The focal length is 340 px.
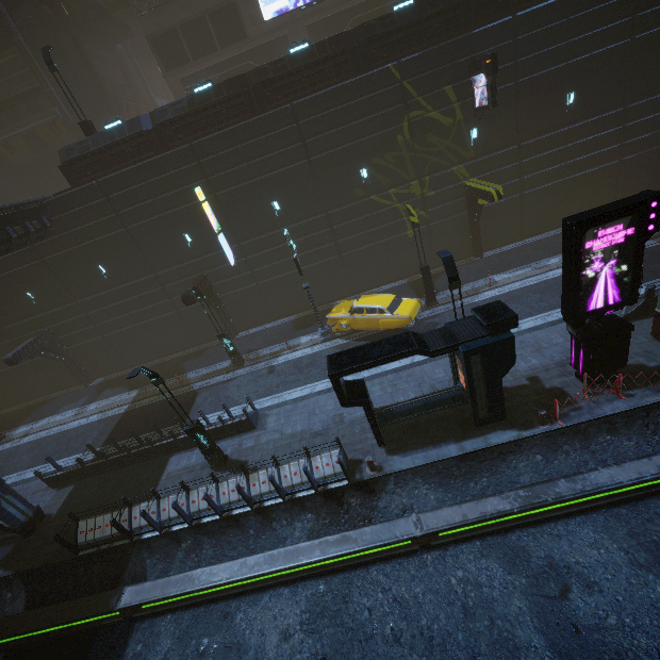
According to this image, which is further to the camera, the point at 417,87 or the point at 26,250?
the point at 26,250

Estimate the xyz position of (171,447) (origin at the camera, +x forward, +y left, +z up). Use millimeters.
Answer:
(15842, 7323, -5456)

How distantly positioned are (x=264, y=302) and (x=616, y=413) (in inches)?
781

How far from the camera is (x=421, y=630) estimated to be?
8648 mm

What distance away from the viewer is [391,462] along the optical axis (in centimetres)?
1177

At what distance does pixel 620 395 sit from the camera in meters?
11.0

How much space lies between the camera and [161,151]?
19565 mm

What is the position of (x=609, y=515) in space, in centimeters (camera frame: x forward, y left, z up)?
(936, -776, -516)

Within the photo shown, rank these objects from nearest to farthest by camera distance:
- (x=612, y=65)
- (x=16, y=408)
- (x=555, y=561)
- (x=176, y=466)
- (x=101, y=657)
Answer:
(x=555, y=561) < (x=101, y=657) < (x=176, y=466) < (x=612, y=65) < (x=16, y=408)

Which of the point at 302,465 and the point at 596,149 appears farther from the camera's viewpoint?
the point at 596,149

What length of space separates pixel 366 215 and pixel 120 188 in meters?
14.7

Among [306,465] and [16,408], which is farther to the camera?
[16,408]

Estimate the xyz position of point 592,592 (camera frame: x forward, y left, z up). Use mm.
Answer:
(8191, -6375, -6375)

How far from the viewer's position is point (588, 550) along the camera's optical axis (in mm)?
8876

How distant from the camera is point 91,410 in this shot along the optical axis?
2235cm

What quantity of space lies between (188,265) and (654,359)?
77.9ft

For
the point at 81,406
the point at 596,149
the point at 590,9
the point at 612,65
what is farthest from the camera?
the point at 81,406

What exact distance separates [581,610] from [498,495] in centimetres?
285

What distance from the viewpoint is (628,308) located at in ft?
46.0

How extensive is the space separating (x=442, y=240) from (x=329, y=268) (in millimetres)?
7767

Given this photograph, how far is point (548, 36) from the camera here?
17.6m

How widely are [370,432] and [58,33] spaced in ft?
132

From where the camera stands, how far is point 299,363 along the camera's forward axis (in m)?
19.0
